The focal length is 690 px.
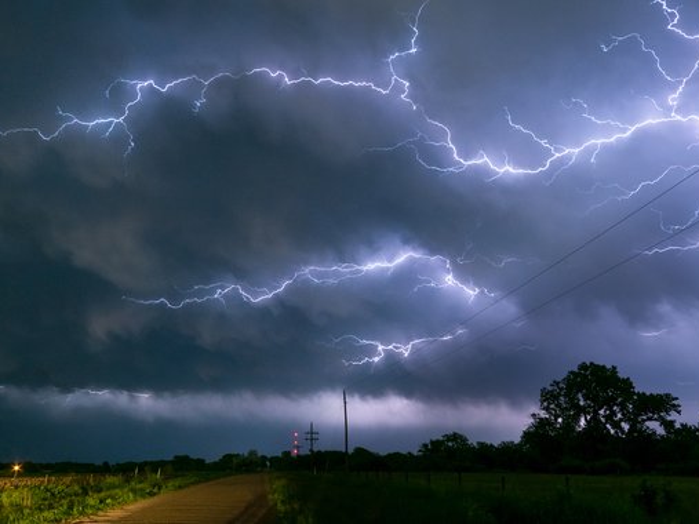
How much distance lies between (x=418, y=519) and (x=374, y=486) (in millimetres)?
15379

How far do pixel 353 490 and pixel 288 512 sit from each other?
9.57 metres

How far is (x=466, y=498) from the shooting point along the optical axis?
17060mm

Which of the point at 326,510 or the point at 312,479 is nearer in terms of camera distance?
the point at 326,510

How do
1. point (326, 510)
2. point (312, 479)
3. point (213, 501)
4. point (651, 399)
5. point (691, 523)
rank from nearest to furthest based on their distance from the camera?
point (691, 523)
point (326, 510)
point (213, 501)
point (312, 479)
point (651, 399)

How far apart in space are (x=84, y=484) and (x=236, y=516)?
21276 mm

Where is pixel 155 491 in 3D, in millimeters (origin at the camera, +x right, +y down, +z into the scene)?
(-8844, 10458, 32110)

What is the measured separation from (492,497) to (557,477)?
35.8 m

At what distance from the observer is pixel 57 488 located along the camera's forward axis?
1160 inches

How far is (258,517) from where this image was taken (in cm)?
1806

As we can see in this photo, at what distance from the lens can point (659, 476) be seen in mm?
52212

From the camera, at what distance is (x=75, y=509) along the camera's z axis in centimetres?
2020

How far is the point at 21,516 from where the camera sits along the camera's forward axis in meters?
17.7

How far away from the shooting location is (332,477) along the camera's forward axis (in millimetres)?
45484

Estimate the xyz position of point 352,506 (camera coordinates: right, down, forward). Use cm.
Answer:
(9, 690, 1960)

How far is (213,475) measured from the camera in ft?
229

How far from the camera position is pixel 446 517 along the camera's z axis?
562 inches

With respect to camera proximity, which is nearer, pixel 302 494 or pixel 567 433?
pixel 302 494

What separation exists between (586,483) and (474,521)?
26.9 meters

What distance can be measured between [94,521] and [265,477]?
138 feet

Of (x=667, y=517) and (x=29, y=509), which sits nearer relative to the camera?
(x=667, y=517)

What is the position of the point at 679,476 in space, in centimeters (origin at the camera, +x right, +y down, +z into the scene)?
(2546, 1651, 5242)

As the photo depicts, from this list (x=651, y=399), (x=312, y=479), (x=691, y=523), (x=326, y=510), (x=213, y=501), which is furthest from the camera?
(x=651, y=399)
